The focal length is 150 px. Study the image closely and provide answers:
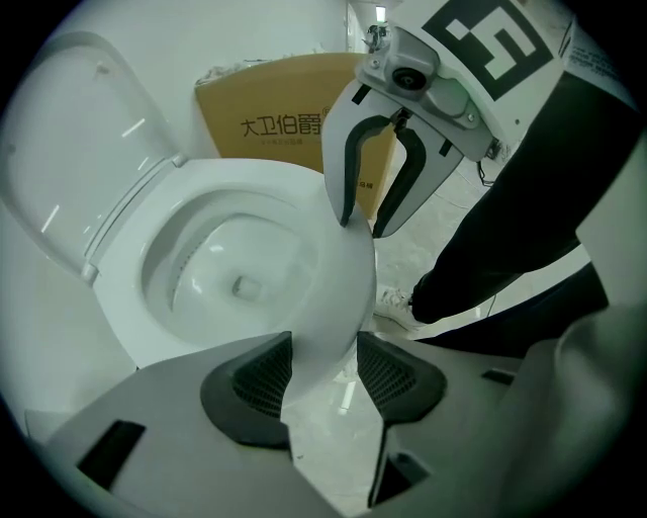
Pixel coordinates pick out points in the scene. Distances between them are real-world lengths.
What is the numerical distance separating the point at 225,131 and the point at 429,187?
79.4cm

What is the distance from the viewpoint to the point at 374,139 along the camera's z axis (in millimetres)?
424

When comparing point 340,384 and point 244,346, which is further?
point 340,384

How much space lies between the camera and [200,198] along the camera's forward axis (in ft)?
0.778

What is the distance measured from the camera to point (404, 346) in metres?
0.062

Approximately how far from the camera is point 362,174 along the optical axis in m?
0.552

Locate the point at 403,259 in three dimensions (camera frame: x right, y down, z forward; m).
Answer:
(0.357, 0.007, 0.643)

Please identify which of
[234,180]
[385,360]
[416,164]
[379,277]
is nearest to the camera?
[385,360]

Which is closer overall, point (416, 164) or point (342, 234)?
point (416, 164)

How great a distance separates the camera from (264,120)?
1.400 feet

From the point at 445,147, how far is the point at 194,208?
0.388m

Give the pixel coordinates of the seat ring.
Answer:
(334, 274)

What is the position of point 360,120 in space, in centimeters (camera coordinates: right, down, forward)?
(2.4, -9.3, 8.2)

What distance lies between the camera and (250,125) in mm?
448

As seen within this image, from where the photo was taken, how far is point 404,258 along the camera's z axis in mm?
646

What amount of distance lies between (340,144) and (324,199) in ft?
0.206

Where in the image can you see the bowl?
[234, 274]

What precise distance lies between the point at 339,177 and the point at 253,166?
18.9 cm

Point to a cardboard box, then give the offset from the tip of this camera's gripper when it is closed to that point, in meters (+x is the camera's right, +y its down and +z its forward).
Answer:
(268, 122), offset (-0.212, -0.547, 0.322)

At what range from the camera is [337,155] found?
3.99 inches
